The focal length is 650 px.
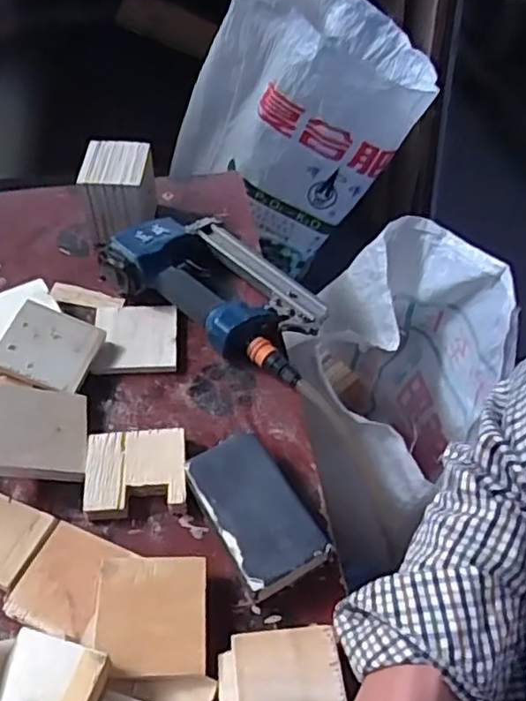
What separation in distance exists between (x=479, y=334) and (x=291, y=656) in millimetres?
536

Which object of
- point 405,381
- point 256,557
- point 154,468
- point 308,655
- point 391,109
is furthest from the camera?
point 391,109

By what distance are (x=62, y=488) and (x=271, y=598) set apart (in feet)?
0.706

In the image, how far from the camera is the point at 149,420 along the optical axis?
64.7 centimetres

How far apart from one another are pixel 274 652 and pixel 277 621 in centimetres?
6.8

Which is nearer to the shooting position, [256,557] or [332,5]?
[256,557]

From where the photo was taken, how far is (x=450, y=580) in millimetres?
374

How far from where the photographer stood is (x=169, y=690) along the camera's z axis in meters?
0.470

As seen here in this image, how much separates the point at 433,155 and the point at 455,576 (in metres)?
1.667

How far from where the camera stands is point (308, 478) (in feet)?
1.978

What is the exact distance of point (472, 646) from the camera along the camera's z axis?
0.362m

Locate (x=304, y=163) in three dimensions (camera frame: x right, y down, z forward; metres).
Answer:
(0.076, -0.343, 1.216)

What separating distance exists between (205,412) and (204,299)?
14.1 centimetres

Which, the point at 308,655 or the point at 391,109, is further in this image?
the point at 391,109

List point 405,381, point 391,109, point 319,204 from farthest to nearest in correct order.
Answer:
point 319,204, point 391,109, point 405,381

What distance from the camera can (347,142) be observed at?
1173 mm

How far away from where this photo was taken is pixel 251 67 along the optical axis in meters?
1.161

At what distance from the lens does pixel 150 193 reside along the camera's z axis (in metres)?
0.808

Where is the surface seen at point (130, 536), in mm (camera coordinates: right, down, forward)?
(-117, 164, 566)

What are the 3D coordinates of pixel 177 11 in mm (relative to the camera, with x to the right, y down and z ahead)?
(-179, -709, 1391)

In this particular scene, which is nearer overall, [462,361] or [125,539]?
[125,539]

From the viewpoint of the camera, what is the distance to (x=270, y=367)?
2.197 feet

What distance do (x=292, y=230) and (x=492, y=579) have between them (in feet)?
3.293
